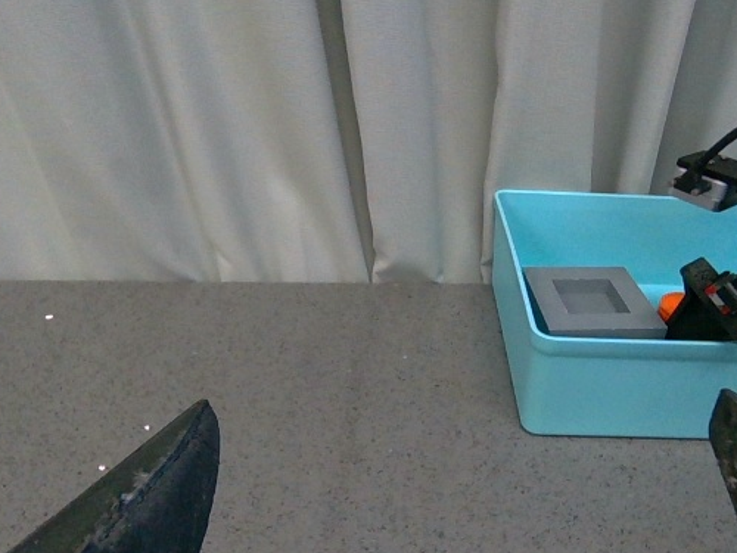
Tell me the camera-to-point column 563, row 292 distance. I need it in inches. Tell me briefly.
I'd say 19 inches.
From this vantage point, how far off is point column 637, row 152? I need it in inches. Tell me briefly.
22 inches from the camera.
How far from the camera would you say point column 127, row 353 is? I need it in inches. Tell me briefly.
21 inches, roughly.
